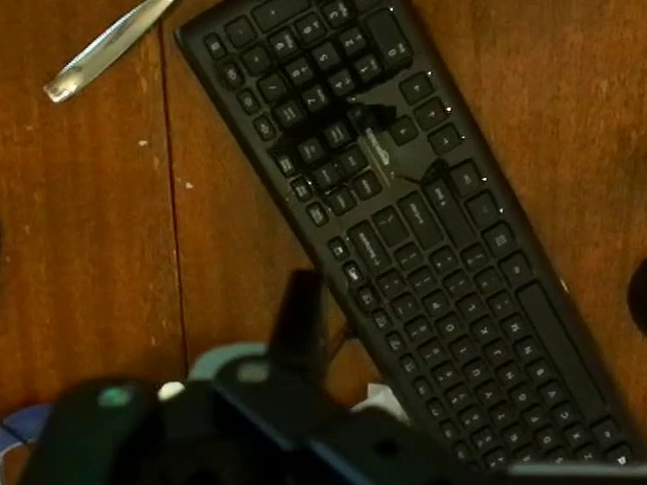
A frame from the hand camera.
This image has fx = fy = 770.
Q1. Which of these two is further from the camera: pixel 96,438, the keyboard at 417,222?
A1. the keyboard at 417,222

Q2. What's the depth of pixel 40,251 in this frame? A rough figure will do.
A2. about 53 cm

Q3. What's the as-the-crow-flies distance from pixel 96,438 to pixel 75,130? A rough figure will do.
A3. about 43 cm

